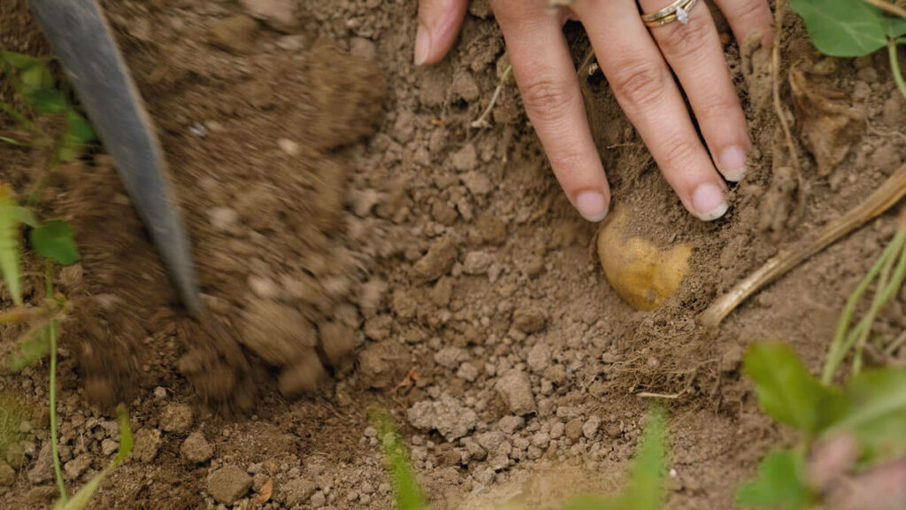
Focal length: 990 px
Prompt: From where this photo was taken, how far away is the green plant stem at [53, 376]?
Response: 0.301 m.

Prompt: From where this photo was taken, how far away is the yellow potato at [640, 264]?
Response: 0.328 m.

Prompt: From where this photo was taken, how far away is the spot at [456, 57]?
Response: 0.362 m.

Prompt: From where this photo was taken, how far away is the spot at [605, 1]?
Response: 0.335 m.

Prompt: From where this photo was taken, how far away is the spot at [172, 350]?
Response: 0.326 m.

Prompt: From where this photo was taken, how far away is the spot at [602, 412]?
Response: 0.314 m.

